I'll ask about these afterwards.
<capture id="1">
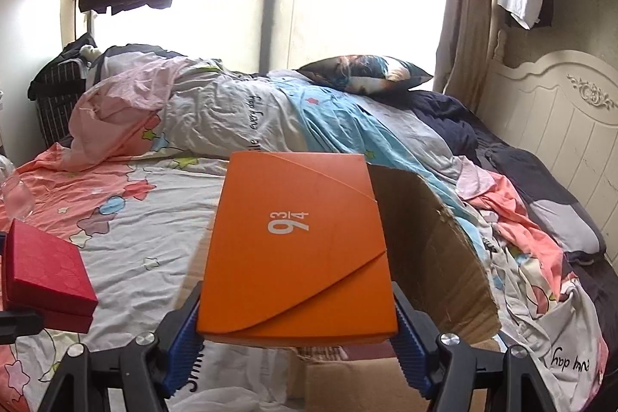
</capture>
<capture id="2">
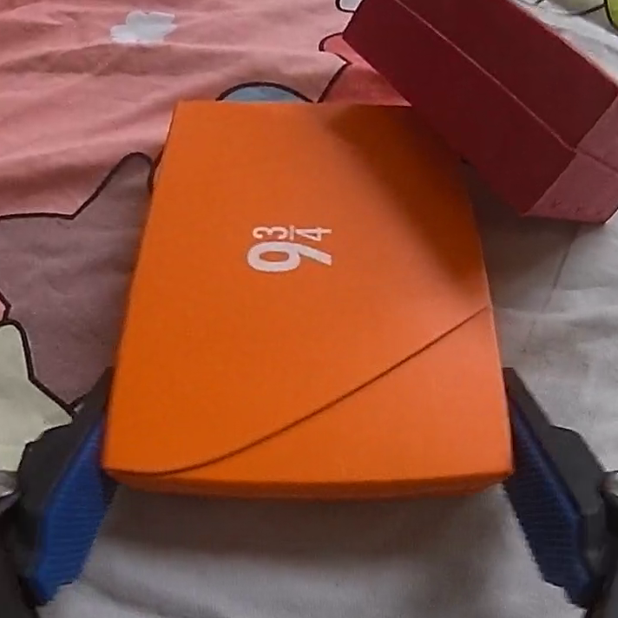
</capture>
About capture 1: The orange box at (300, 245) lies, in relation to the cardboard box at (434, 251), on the left side of it in the image.
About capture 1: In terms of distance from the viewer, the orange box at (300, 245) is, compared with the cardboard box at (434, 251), closer.
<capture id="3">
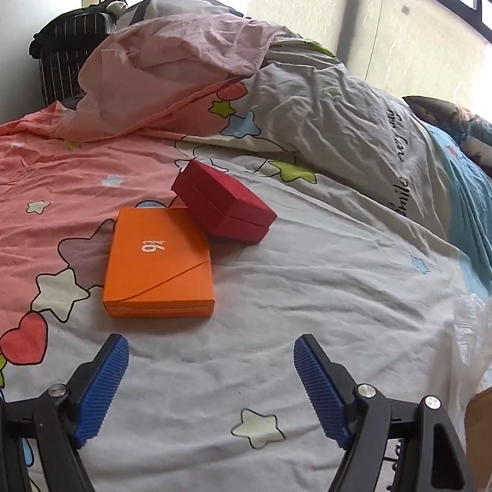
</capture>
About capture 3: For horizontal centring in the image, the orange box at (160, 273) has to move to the right.
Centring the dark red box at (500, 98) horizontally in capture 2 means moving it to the left.
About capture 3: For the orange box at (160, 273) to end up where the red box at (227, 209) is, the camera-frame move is 0.047 m to the right, 0.046 m up and 0.002 m forward.
